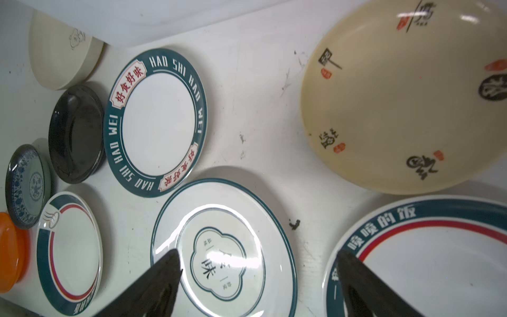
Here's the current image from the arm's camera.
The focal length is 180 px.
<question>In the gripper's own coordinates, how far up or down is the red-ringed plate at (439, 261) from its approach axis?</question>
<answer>down by 4.6cm</answer>
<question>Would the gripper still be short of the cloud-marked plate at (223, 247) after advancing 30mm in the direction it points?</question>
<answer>yep</answer>
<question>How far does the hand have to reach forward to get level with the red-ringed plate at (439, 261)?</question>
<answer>2.9cm</answer>
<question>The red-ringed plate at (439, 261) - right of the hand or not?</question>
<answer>yep</answer>
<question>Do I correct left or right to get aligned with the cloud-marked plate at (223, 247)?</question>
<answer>left</answer>
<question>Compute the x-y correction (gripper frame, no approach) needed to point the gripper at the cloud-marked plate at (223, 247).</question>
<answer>left by 3.7cm; down by 9.5cm</answer>
